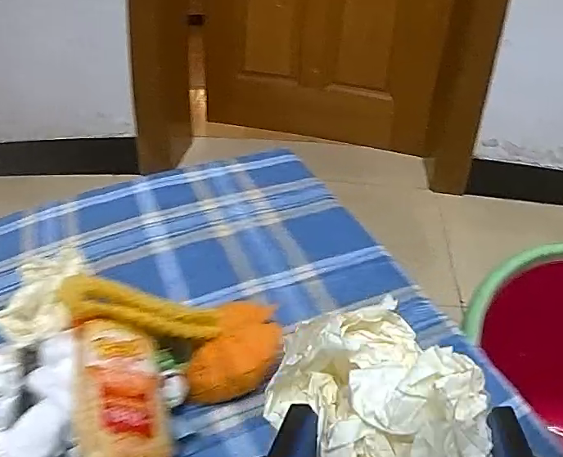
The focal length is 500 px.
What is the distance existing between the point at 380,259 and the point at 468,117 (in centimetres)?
109.5

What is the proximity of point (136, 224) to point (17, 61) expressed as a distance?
131.3 centimetres

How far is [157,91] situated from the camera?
137.6cm

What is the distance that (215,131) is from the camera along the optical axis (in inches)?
69.37

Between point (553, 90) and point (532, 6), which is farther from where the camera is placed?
point (553, 90)

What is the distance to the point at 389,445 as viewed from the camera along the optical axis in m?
0.10

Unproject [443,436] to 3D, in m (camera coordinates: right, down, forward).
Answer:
(0.033, 0.043, 0.094)

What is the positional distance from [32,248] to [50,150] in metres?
1.32

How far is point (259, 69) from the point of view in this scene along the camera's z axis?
164.2 cm

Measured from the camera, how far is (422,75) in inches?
57.66

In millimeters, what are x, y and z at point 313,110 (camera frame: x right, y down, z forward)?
(96, -393, 1653)

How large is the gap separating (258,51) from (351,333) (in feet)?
5.30

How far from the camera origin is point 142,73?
1.34m

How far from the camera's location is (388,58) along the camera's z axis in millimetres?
1480

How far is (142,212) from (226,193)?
7.1 cm

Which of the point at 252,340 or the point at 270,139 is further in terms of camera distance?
the point at 270,139

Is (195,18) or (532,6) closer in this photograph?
(532,6)

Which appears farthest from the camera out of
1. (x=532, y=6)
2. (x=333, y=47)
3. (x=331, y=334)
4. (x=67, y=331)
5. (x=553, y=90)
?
(x=333, y=47)

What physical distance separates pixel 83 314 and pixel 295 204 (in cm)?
21.5

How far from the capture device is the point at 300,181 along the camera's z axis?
0.43m

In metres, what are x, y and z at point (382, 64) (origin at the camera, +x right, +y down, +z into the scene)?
(0.294, -0.517, 1.500)

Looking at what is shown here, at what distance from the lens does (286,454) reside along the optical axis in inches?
3.69

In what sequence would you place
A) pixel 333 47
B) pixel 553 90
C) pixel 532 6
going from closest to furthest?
pixel 532 6 < pixel 553 90 < pixel 333 47
